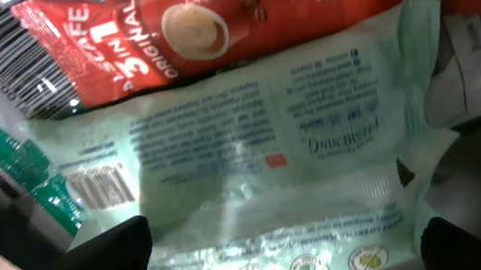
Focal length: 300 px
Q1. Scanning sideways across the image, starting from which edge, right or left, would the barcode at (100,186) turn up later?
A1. right

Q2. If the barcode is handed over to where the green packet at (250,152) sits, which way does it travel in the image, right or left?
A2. right

